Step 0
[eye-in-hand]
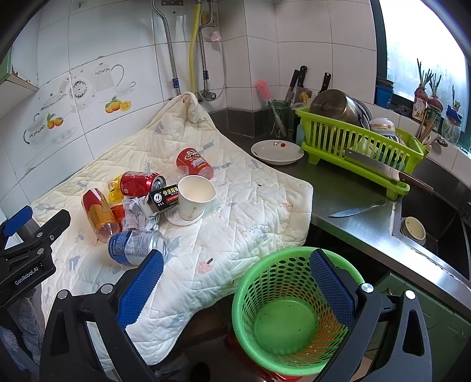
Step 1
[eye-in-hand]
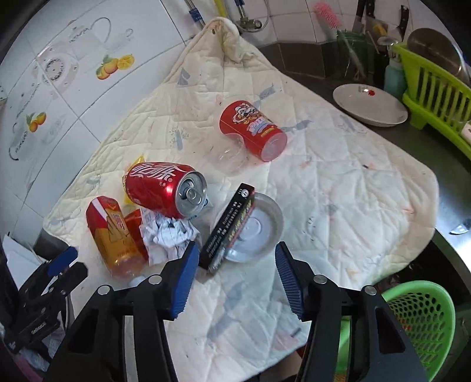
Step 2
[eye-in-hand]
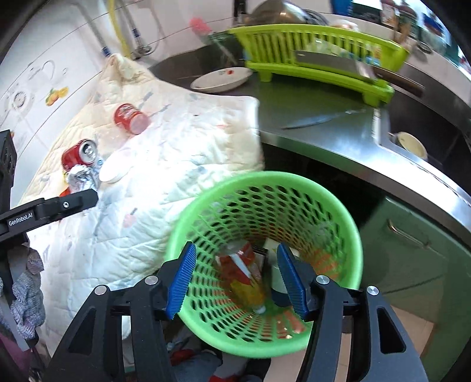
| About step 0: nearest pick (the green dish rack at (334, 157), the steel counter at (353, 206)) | steel counter |
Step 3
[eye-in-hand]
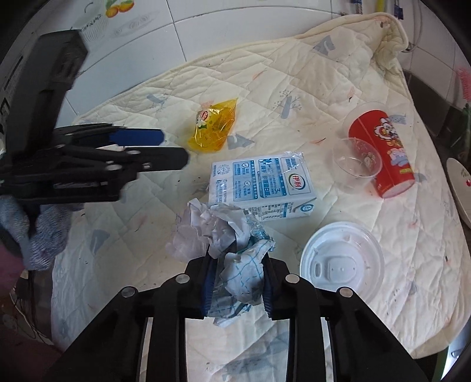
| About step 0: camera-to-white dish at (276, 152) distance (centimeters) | 63.8 |
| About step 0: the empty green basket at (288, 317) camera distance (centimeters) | 43.5 |
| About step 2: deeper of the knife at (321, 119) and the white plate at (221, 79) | white plate |
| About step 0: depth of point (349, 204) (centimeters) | 40.8 |
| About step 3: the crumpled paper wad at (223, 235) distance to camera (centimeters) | 11.3 |
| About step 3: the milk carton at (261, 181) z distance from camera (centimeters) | 18.1 |
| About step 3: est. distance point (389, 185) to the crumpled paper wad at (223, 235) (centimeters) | 19.7 |
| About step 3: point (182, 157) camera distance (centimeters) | 13.8 |
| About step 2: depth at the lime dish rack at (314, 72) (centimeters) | 30.9 |
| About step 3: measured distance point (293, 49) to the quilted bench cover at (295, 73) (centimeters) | 5.6 |
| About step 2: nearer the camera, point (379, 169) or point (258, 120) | point (379, 169) |
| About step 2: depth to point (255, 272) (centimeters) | 33.5 |
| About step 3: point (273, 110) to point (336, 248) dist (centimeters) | 24.7 |
